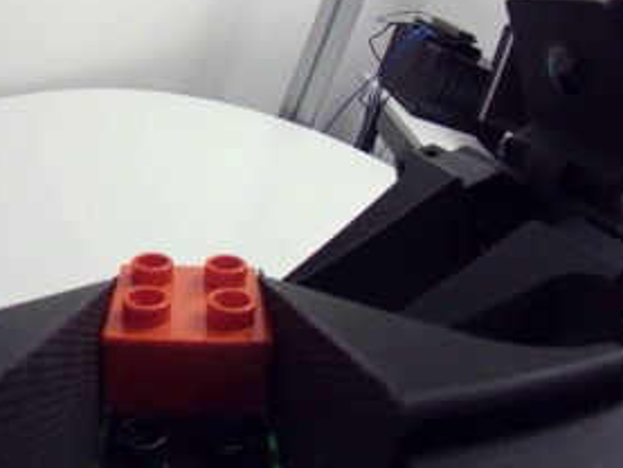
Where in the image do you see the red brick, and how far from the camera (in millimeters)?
(187, 329), 89 millimeters

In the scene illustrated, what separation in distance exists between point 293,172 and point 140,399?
27.85 inches

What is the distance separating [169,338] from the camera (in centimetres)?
8.6

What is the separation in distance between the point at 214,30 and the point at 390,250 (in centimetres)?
92.9

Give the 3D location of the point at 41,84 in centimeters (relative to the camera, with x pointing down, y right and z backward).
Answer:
(-22.9, -41.6, -69.0)

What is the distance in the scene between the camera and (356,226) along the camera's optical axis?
153mm

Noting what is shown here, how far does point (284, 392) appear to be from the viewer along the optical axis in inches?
3.32

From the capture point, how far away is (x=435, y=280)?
6.49 inches

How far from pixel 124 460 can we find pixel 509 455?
0.065m

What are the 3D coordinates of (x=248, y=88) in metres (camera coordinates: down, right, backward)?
(-0.346, -0.146, -1.184)

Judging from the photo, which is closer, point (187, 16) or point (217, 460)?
point (217, 460)

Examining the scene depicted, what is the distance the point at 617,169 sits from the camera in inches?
4.74

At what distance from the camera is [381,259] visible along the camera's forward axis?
0.152 metres

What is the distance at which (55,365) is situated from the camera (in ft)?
0.195

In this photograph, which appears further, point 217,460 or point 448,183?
point 448,183

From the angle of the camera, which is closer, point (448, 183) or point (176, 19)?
point (448, 183)

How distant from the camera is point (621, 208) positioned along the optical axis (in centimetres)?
12.1

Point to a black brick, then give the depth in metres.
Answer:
(187, 466), 0.082 metres
